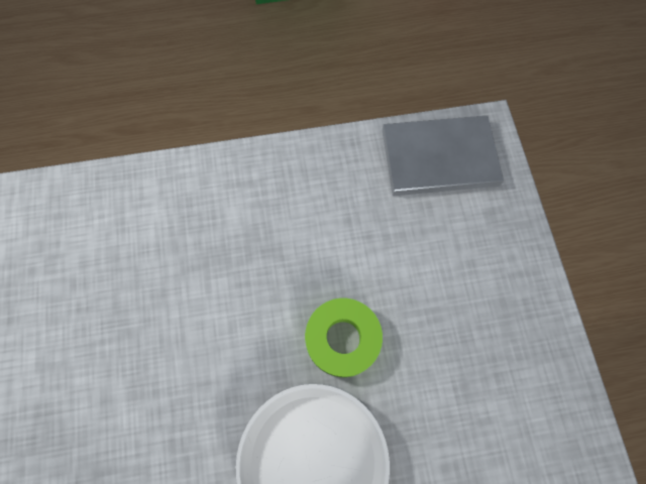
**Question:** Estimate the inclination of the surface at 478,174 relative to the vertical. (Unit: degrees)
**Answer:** 90 degrees

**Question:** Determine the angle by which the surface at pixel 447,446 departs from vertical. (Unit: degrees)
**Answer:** 90 degrees

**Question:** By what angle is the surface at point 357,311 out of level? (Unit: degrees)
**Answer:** 0 degrees

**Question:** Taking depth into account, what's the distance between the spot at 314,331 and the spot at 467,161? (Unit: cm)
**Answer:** 23.9 centimeters

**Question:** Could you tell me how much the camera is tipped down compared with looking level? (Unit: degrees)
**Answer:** 71 degrees

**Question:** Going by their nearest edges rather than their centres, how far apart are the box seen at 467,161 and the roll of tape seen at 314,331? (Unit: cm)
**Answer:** 12.3 centimeters

